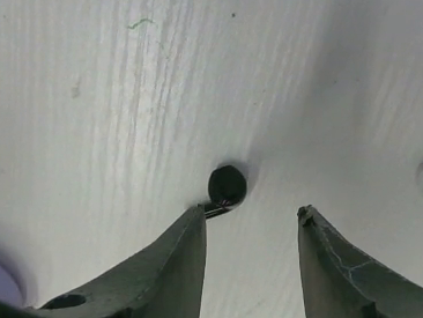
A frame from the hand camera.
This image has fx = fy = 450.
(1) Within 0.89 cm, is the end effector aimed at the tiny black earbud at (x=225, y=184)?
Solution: No
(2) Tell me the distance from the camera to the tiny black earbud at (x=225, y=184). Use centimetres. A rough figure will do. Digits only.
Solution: 18
